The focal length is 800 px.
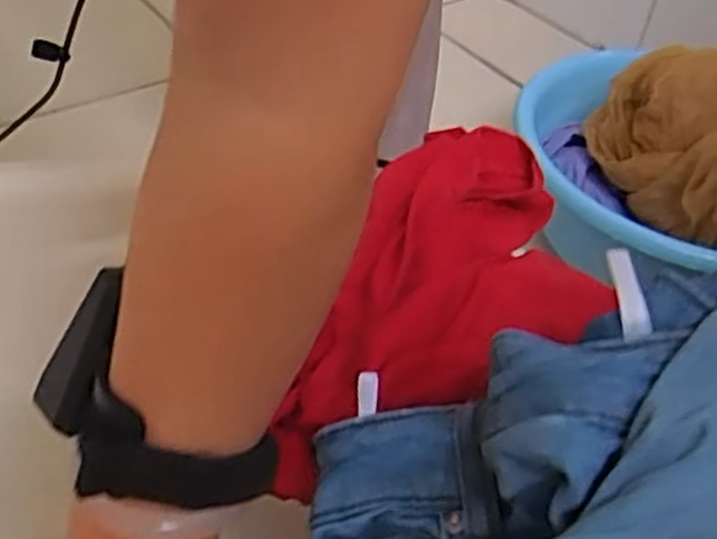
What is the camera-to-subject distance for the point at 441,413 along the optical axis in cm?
31.1

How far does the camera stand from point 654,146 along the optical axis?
25.66 inches

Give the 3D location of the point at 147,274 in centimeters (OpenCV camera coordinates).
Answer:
(-7.1, 0.1, 26.7)

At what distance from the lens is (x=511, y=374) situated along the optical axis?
262 millimetres

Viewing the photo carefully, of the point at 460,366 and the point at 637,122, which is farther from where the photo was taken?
the point at 637,122

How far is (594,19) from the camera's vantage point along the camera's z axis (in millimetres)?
982

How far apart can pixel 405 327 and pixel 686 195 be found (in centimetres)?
37.7

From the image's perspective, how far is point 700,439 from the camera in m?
0.21

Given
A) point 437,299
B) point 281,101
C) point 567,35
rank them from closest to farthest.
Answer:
point 281,101 → point 437,299 → point 567,35

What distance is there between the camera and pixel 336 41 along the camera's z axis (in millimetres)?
199

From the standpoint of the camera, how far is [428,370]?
0.34 meters

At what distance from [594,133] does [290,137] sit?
533 mm

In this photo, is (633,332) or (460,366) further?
(460,366)

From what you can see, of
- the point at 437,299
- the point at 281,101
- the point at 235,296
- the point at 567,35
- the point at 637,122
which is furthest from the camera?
the point at 567,35

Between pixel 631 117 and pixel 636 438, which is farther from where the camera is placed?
pixel 631 117

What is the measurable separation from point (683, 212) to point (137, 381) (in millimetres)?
493

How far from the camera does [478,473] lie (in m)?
0.29

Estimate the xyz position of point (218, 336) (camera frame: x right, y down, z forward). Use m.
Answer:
(-0.044, 0.021, 0.255)

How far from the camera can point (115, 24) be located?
1039 millimetres

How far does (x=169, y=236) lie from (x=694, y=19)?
0.80m

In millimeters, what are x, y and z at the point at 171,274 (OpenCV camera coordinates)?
(-61, 1, 259)

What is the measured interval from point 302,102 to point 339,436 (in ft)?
0.52

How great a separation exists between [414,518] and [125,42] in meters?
0.90
